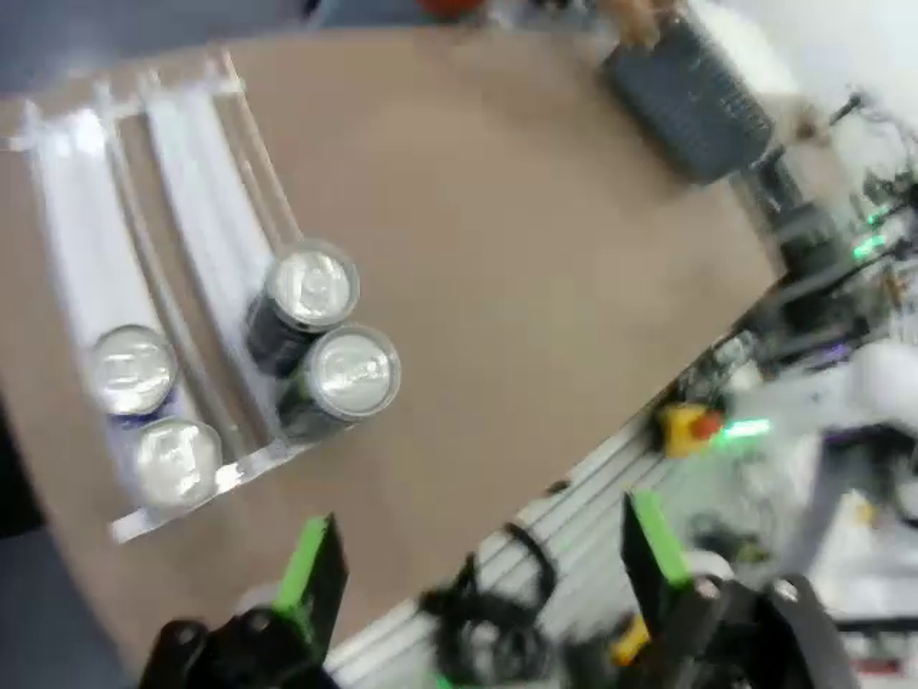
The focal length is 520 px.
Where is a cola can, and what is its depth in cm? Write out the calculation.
Pixel: (330, 335)
Edge pixels: (318, 341), (353, 424)
Apparent size = √((353 - 318)² + (424 - 341)²) = 90 px
Actual size ≈ 5.1 cm
Depth = focal length · actual size / apparent size = 520 · 5.1 / 90 = 29.5 cm
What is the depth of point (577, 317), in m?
0.598
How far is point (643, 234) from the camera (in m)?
0.717
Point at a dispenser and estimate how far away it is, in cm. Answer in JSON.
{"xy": [185, 158], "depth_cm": 40.1}
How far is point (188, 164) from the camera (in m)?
0.401
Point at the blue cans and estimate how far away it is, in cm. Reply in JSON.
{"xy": [149, 414], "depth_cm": 23.7}
